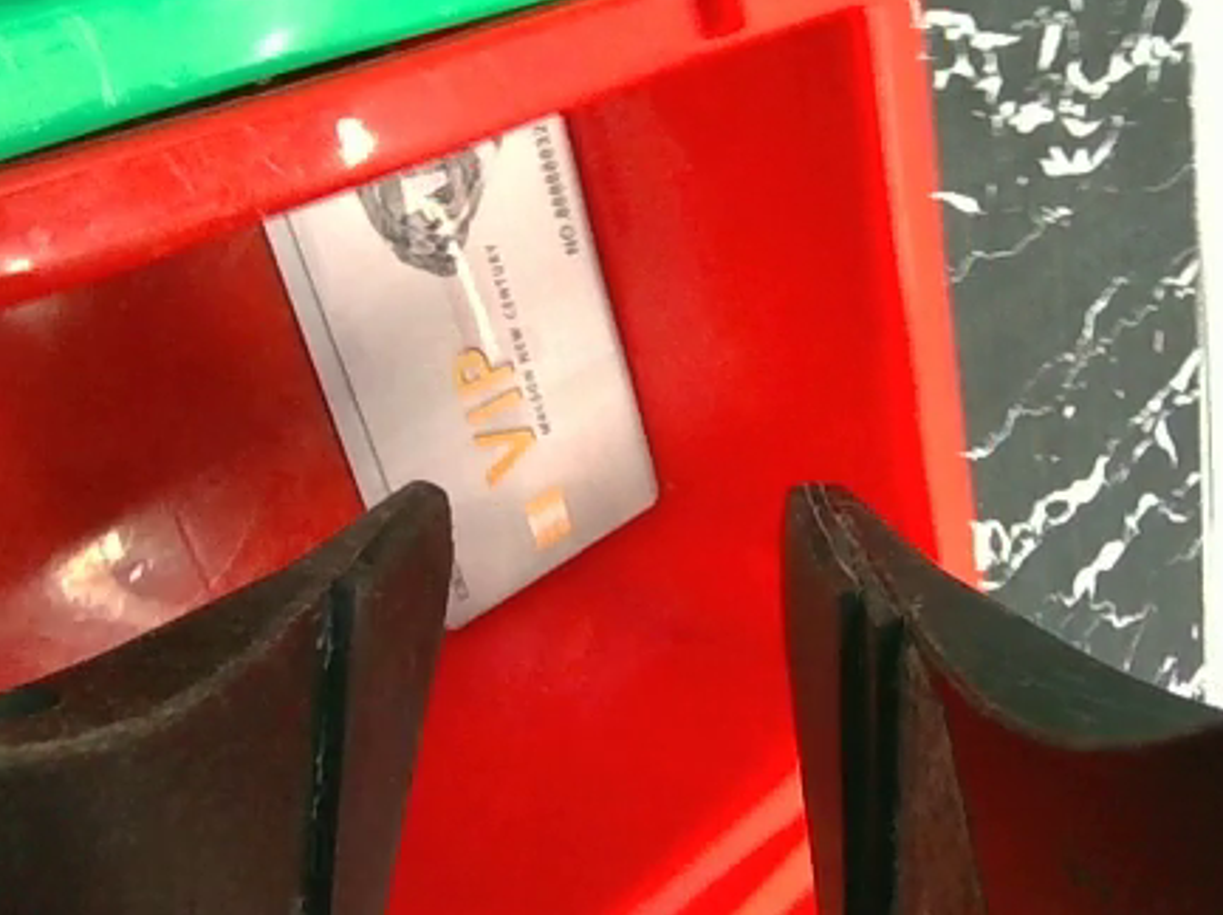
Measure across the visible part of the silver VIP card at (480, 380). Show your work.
Actual size: about 5.6 cm
Edge pixels: (340, 432), (616, 331)
Size in pixels = sqrt((616 - 340)^2 + (432 - 331)^2) = 294 px
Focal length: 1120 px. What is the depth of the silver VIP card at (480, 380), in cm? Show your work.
Depth = focal length * actual size / size in pixels = 1120 * 5.6 / 294 = 21.3 cm
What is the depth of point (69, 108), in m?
0.086
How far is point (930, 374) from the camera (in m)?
0.162
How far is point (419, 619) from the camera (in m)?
0.128
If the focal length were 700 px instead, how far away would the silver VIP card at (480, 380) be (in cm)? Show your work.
Depth = focal length * actual size / size in pixels = 700 * 5.6 / 294 = 13.3 cm
